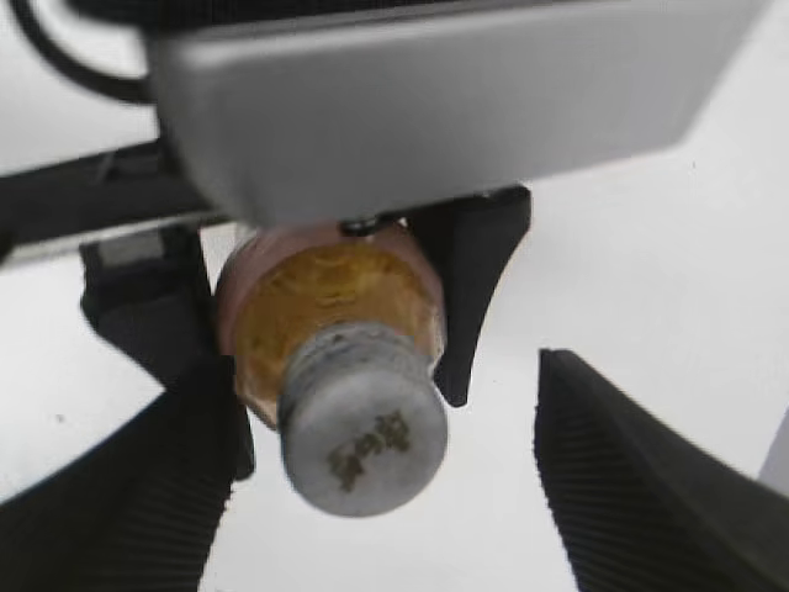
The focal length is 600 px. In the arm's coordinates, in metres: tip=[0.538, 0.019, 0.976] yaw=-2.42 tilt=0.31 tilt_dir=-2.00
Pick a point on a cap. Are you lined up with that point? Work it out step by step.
Cap: at (360, 434)
Where the gripper would land: (391, 400)
Error right in the picture ≈ -0.010 m
Error up in the picture ≈ 0.004 m
Picture right, in the arm's axes = (cos(yaw), sin(yaw)) = (cos(-2.42), sin(-2.42)) = (-0.751, -0.661)
Picture up, in the arm's axes = (-sin(yaw), cos(yaw)) = (0.661, -0.751)
Move = error right * picture right + error up * picture up = -0.010 * (-0.751, -0.661) + 0.004 * (0.661, -0.751) = (0.010, 0.004) m
Goal = tip + move = (0.538, 0.019) + (0.010, 0.004) = (0.548, 0.023) m
Length of the move = sqrt(0.010^2 + 0.004^2) = 0.011 m
Lined up (within 0.02 m)? 0.011 < 0.02, so yes
